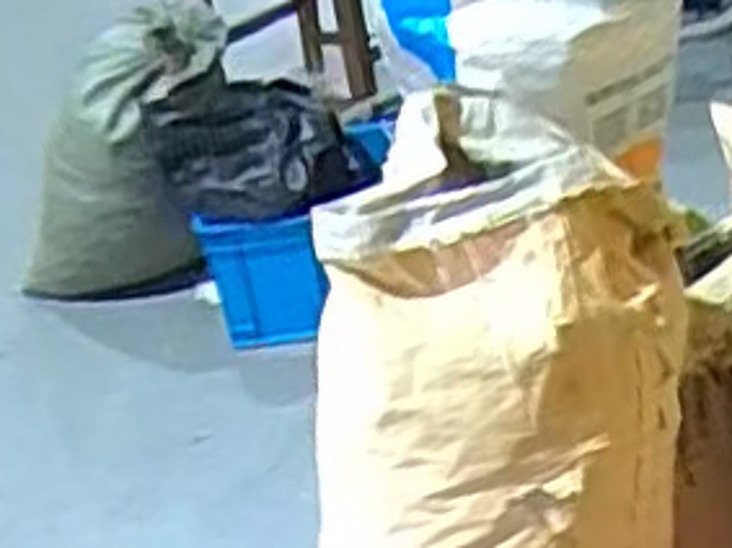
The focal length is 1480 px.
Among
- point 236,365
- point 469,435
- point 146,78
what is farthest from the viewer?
point 146,78

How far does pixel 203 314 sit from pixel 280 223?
1.120 feet

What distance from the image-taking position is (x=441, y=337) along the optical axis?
3.979 ft

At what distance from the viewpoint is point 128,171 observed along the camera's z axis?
93.53 inches

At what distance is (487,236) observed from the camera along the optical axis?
1.25 metres

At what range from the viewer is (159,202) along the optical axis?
7.799 ft

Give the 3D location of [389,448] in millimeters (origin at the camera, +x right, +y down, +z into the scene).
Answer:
(19, 146, 1241)

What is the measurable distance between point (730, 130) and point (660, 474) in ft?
1.05

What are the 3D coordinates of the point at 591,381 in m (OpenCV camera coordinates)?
(0.186, 0.089, 1.218)

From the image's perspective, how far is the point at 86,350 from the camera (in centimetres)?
248.1

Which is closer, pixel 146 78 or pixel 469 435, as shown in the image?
pixel 469 435

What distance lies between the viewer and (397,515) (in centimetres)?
125.7

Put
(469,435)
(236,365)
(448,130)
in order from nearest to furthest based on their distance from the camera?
(469,435), (448,130), (236,365)

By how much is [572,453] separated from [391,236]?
0.777ft

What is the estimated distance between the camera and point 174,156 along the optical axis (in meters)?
2.33

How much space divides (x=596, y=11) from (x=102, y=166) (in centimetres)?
99.4

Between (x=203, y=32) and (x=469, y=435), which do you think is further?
(x=203, y=32)

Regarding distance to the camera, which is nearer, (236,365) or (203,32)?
(236,365)

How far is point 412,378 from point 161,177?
1.22 meters

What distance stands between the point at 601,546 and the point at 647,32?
0.59 m

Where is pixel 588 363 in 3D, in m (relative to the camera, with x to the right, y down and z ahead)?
(0.184, 0.074, 1.217)

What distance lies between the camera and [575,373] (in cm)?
121.0

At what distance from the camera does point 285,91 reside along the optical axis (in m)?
2.30
